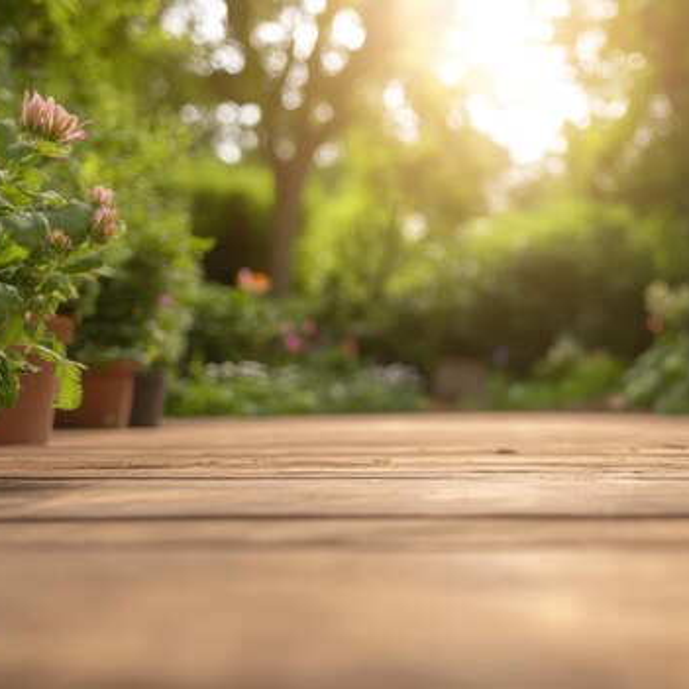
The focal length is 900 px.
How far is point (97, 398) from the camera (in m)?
3.469
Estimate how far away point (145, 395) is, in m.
3.756
